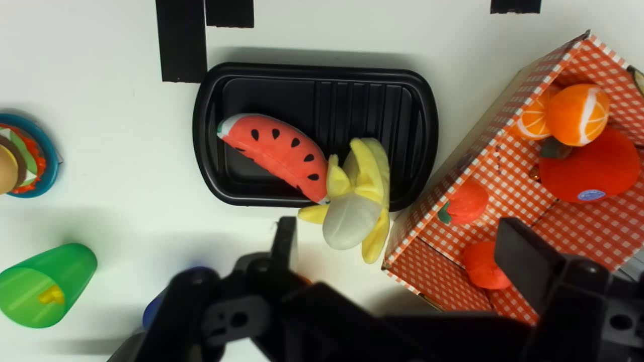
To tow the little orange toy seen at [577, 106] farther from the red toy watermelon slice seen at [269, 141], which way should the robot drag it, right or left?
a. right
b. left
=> a. right
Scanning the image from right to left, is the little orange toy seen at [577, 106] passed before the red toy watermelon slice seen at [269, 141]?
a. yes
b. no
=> a. yes
